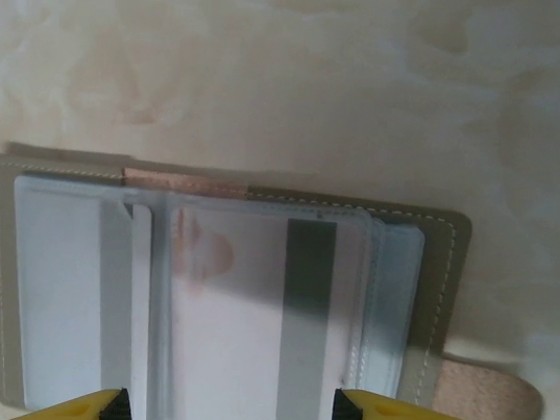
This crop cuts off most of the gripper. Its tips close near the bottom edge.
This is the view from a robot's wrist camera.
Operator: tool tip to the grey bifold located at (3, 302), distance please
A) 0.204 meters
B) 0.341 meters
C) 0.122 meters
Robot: C)
